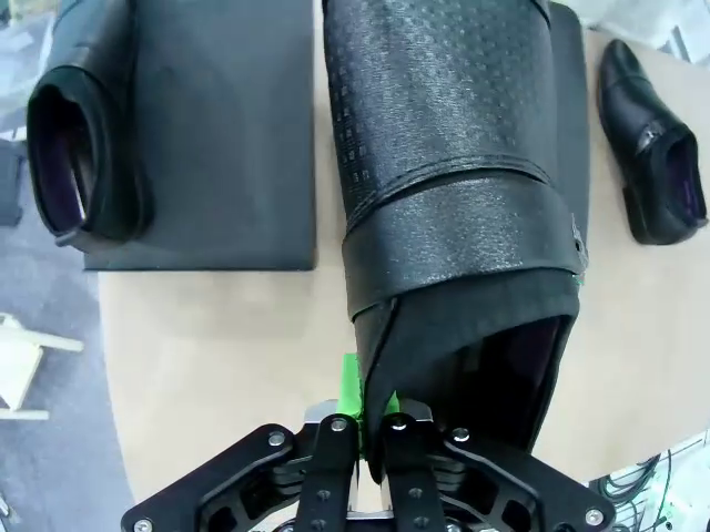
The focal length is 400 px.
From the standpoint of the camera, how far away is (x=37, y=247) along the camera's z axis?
3.885 feet

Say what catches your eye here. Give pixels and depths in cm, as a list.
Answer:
- glossy black shoe (444,166): 8.9 cm

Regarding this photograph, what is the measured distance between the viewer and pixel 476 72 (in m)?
0.09

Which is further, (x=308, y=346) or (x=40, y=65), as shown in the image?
(x=40, y=65)

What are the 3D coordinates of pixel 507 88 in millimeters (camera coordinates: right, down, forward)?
(41, -48, 93)

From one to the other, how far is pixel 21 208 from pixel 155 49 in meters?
1.47

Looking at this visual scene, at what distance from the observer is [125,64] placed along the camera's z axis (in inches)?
9.47

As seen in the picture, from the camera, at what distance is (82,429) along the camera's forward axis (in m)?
1.18

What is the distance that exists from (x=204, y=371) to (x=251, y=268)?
13.4 centimetres

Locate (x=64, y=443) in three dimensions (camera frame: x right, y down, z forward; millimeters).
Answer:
(-1138, 686, 1172)

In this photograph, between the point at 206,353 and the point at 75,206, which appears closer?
the point at 75,206

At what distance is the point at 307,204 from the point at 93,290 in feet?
4.11

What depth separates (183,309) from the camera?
37.2cm

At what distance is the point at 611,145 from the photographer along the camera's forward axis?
0.40 meters

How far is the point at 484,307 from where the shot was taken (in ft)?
0.28

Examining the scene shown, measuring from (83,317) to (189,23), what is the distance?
129.4 centimetres

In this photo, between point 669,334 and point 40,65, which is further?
point 40,65

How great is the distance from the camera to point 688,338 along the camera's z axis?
410mm
